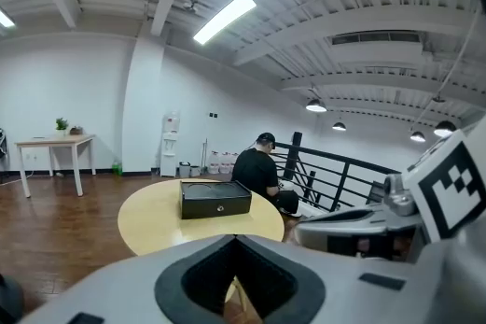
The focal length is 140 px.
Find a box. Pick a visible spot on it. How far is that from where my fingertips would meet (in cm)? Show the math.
Where the fingertips would meet: at (243, 231), depth: about 11.0 cm
Box: at (215, 200), depth: about 43.7 cm
Ahead = object depth - fingertip depth = 43.7 - 11.0 = 32.7 cm
Right of the fingertips: about -6.5 cm
Down from the fingertips: about 5.4 cm
Distance = sqrt(ahead^2 + right^2 + down^2) = sqrt(32.7^2 + (-6.5)^2 + 5.4^2) = 33.8 cm
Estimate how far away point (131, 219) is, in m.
0.357
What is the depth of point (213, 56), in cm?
265.7
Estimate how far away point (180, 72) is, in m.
2.448
